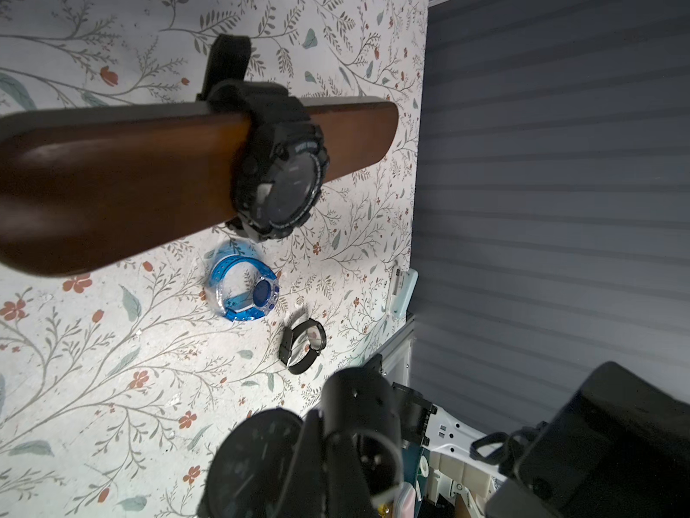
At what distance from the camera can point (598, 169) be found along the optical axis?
0.59 meters

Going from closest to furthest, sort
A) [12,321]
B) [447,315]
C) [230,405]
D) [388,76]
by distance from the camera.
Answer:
[12,321]
[230,405]
[388,76]
[447,315]

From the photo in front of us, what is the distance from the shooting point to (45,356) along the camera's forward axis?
0.18m

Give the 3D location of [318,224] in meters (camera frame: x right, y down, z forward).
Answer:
(-0.039, -0.047, 0.420)

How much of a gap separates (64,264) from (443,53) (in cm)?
81.5

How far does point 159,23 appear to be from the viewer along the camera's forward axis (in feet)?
0.70

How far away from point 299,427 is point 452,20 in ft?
2.74

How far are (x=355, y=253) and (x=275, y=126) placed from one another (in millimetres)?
406

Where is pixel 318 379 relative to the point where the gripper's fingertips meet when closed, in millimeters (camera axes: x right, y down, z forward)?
(-37, 134, 379)

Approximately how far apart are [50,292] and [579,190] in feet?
2.60

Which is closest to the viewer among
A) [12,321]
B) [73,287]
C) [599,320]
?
[12,321]

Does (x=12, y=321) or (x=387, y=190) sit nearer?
(x=12, y=321)

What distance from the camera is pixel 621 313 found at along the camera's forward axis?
1.972 ft

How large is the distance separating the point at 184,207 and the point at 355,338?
0.49 metres

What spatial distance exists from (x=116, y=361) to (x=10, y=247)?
198mm

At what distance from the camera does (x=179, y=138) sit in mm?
96

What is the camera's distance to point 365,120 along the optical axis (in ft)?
0.64

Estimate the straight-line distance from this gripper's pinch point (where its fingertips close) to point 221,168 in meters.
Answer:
0.10

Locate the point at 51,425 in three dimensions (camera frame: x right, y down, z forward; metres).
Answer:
(-0.212, 0.113, 0.190)

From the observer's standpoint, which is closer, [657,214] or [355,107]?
[355,107]

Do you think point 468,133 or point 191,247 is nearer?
point 191,247

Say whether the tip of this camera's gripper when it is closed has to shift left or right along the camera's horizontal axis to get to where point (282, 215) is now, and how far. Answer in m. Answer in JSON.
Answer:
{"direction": "left", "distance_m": 0.022}

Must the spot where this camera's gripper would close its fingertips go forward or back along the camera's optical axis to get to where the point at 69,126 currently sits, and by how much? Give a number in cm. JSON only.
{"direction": "back", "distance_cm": 2.2}

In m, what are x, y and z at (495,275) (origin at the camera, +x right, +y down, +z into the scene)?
(0.341, 0.035, 0.703)

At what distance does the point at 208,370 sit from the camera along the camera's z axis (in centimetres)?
29.5

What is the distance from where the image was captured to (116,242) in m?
0.09

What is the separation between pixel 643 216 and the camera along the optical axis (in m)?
0.57
